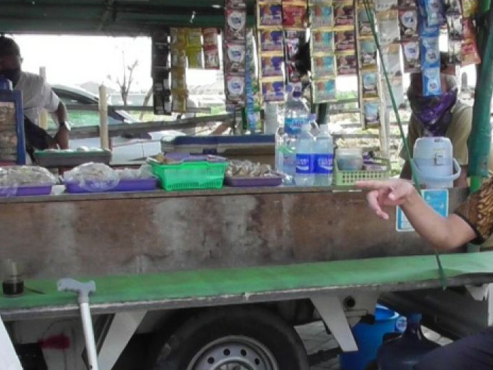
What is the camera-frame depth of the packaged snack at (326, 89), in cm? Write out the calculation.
Edges: (324, 78), (324, 102)
Actual size across the view ≈ 13.4 cm
Apparent size = 102 − 78 = 24 px
Focal length ≈ 700 px
Depth = focal length × actual size ÷ apparent size = 700 × 13.4 ÷ 24 = 390.8 cm
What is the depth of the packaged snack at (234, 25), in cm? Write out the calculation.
Edges: (235, 9), (235, 40)
Actual size across the view ≈ 18.6 cm
Apparent size = 40 − 9 = 31 px
Depth = focal length × actual size ÷ apparent size = 700 × 18.6 ÷ 31 = 420.0 cm
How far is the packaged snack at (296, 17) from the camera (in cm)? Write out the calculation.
Edges: (282, 16), (306, 16)
Actual size across the view ≈ 13.3 cm
Apparent size = 306 − 282 = 24 px
Depth = focal length × actual size ÷ apparent size = 700 × 13.3 ÷ 24 = 387.9 cm
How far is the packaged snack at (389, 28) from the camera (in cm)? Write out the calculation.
Edges: (386, 10), (391, 44)
Actual size across the view ≈ 17.8 cm
Apparent size = √((391 − 386)² + (44 − 10)²) = 34 px
Depth = focal length × actual size ÷ apparent size = 700 × 17.8 ÷ 34 = 366.5 cm
